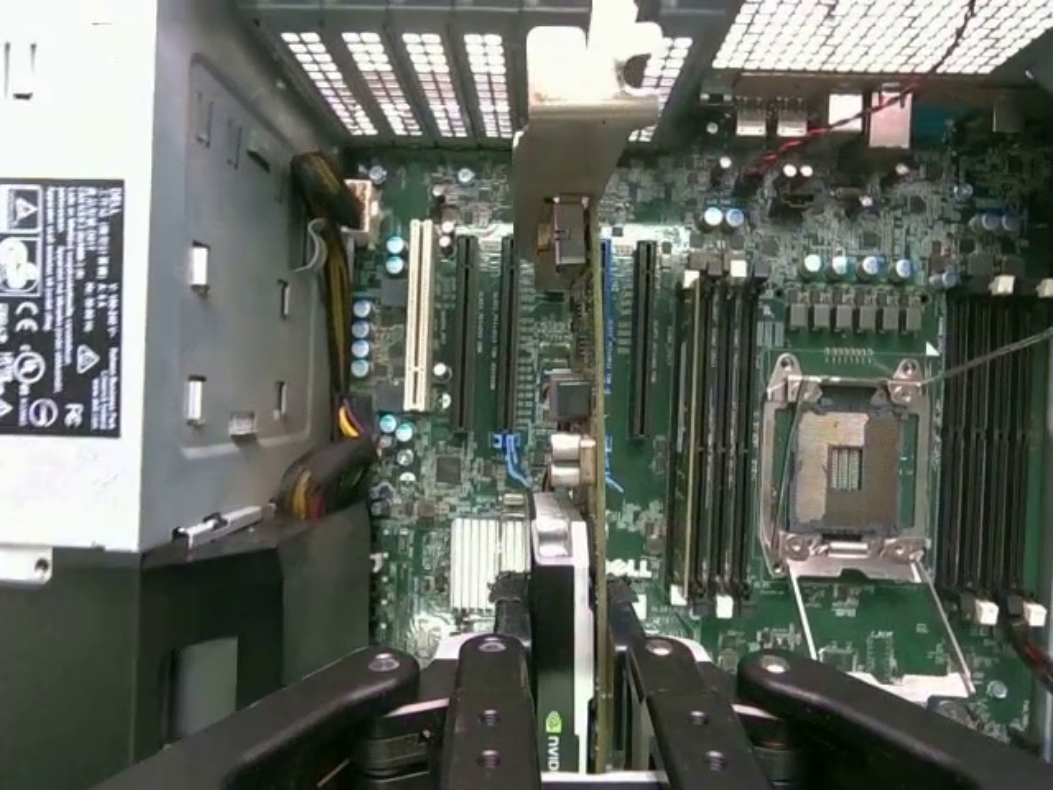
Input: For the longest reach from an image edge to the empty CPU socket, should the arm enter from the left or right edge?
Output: left
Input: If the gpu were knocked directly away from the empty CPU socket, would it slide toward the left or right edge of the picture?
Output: left
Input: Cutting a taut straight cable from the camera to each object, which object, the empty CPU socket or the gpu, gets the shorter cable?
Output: the gpu
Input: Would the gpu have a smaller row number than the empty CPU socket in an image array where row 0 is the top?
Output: no
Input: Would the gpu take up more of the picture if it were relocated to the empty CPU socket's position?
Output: no
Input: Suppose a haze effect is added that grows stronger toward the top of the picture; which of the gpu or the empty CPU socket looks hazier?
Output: the empty CPU socket
